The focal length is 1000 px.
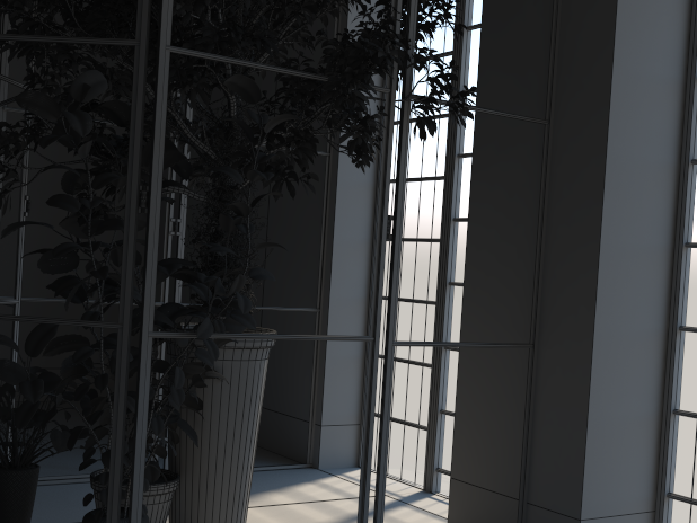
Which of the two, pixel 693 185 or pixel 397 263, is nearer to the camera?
pixel 397 263

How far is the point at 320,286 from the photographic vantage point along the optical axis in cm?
719

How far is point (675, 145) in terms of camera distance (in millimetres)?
5011

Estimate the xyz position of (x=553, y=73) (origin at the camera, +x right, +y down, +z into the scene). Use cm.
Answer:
(103, -95, 505)

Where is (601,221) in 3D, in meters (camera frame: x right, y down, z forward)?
(1.21, -0.19, 4.74)

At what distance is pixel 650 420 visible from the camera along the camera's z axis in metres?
4.98

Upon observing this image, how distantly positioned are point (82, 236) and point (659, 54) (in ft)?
9.62

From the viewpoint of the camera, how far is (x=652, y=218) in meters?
4.93

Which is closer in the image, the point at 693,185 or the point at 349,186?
the point at 693,185

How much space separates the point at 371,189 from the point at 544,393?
2.72 meters

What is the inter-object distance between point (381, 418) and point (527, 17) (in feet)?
7.44

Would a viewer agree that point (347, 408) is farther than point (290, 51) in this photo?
No

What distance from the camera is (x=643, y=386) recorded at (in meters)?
4.94

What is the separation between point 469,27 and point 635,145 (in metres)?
2.04

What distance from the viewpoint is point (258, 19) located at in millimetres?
5588

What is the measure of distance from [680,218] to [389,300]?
160cm

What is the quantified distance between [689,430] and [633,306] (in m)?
0.69

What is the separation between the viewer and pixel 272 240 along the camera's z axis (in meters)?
7.88

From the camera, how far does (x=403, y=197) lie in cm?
458

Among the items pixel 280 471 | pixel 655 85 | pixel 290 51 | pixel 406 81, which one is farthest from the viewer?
pixel 290 51

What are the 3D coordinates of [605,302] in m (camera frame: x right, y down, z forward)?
(1.23, 0.20, 4.77)

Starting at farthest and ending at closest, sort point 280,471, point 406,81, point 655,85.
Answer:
point 280,471, point 655,85, point 406,81

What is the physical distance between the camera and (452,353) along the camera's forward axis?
21.3 ft
